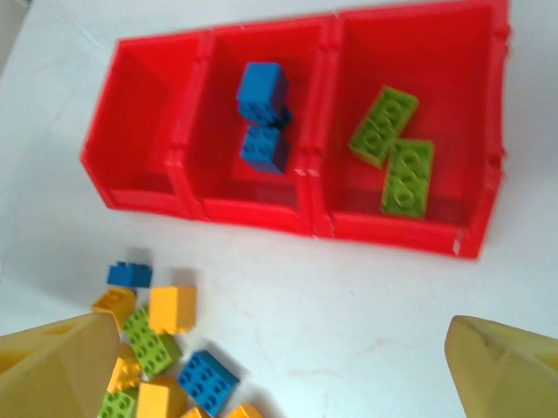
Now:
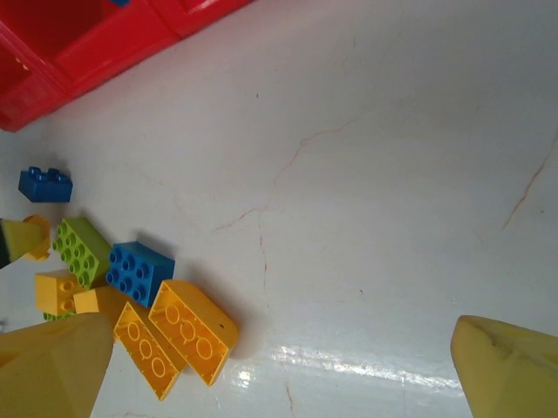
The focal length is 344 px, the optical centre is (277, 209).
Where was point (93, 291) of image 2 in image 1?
[166, 389]
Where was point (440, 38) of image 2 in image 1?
hidden
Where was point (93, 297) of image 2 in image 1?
[165, 394]
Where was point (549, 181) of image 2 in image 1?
out of view
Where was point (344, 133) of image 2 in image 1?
[411, 350]
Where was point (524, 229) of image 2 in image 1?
out of view
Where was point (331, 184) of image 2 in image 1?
[393, 380]
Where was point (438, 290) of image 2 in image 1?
out of view
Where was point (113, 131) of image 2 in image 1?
[211, 251]
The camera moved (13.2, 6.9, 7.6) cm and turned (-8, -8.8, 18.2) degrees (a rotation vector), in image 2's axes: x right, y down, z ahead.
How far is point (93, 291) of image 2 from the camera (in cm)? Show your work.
Same point in image 1: (166, 389)
Lens distortion: small
Without the rotation = (166, 389) rotated by (8, 8.8, -18.2) degrees = (275, 344)
Shift in x = 275 - 93 = 182 px
Pixels from centre = 275 - 277 = -2 px
Depth = (focal length * move right - pixels from centre * move ahead) / shift = (344 * 13.2 - (-2) * 7.6) / 182 = (4540.8 - (-15.2)) / 182 = 4556 / 182 = 25.0 cm
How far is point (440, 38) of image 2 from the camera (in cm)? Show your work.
Same point in image 1: hidden, so can't triangulate
Depth by eye ≈ 15.1 cm
